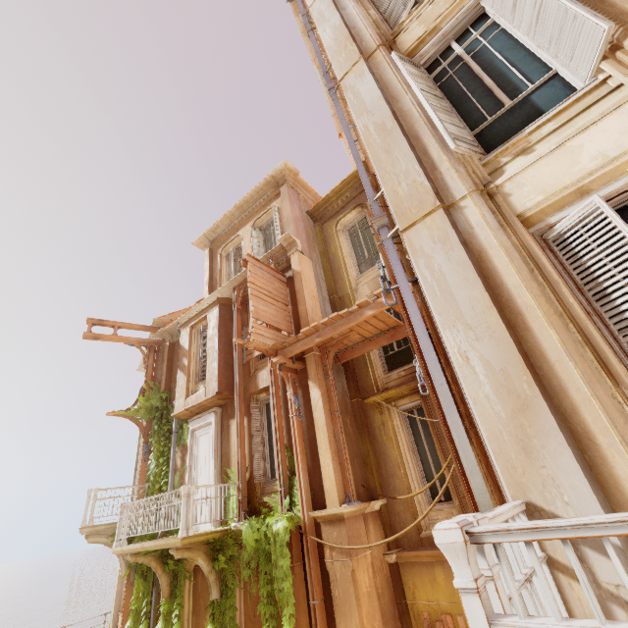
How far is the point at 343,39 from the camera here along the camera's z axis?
19.9 ft

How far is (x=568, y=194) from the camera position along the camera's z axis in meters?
2.92

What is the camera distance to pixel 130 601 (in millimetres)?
10008

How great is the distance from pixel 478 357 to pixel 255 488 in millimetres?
8362

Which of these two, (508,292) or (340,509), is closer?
(508,292)

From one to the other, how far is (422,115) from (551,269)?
9.04 ft

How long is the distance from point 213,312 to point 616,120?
12121 mm

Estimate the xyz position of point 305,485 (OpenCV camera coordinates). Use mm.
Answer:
(-208, 4260, 7812)

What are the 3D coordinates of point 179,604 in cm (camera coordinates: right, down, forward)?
(-387, 835, 901)

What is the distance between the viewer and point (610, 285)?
2723 mm

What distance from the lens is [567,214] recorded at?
2930mm

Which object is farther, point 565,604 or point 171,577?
point 171,577

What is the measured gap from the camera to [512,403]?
2498 millimetres

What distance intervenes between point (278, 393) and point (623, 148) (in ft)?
28.4

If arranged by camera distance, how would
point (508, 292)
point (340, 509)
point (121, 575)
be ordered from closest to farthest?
point (508, 292), point (340, 509), point (121, 575)

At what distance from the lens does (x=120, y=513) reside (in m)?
9.58

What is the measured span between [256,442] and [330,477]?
3.21 metres

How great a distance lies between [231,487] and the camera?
914 cm

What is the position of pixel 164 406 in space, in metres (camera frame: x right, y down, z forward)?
(-6.36, 3.94, 13.34)

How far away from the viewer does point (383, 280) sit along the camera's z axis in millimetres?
4367

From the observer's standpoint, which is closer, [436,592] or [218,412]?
[436,592]

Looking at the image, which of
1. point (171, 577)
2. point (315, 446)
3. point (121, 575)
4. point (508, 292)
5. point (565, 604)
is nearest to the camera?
point (565, 604)

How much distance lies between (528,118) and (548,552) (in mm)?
4288
